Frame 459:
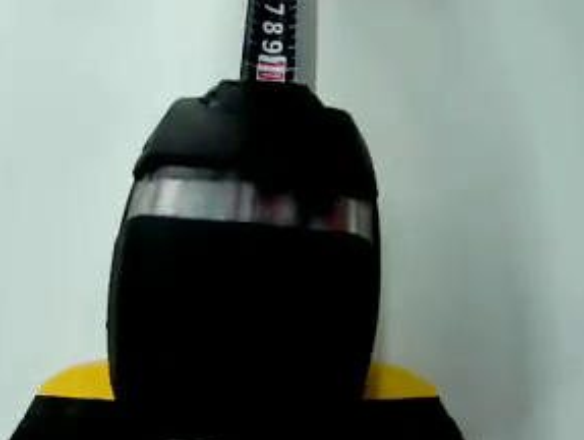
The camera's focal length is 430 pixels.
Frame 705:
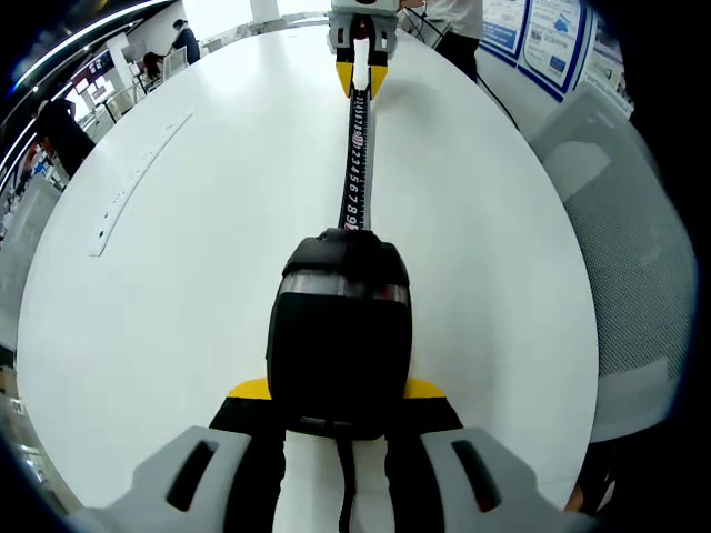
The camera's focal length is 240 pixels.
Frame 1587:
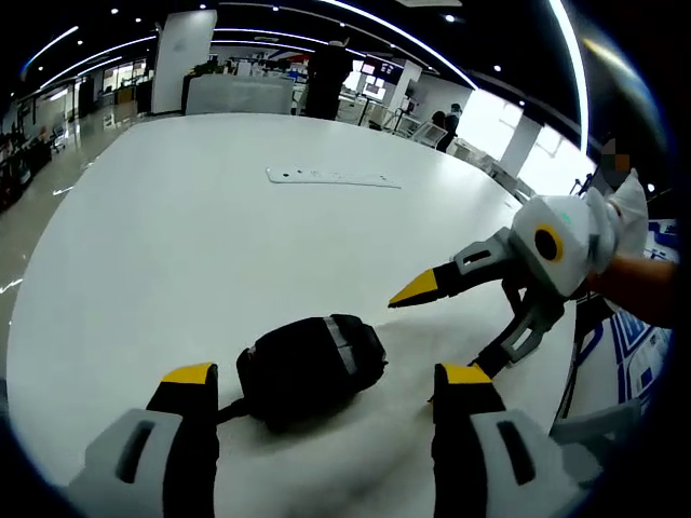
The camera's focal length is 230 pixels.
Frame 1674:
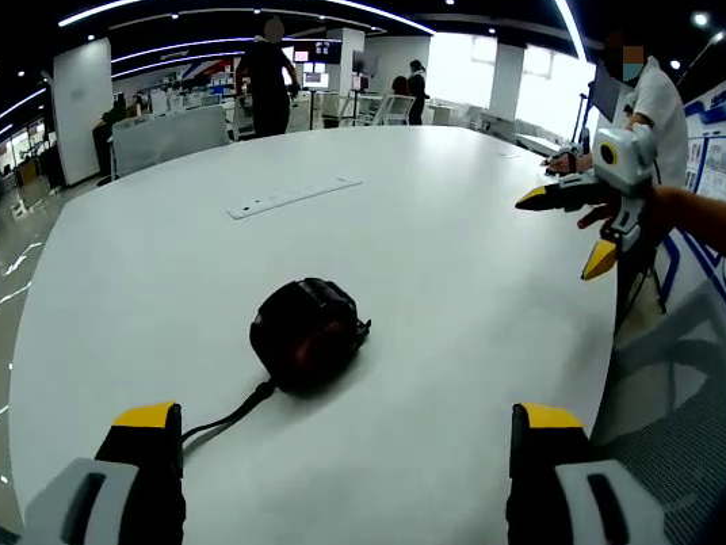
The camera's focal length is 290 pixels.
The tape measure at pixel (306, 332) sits 8.0 inches from the camera.
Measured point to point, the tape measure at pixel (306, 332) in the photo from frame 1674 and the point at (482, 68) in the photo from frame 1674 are 219.2 inches apart.
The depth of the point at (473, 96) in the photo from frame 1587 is 133.1 inches.
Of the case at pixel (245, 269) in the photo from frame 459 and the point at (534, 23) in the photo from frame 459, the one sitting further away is the point at (534, 23) in the photo from frame 459.
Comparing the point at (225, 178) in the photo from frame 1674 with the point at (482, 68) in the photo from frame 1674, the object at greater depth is the point at (482, 68) in the photo from frame 1674.
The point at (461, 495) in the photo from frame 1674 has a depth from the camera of 6.6 inches.
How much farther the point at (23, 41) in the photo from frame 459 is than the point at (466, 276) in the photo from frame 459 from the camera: 1.0 inches.
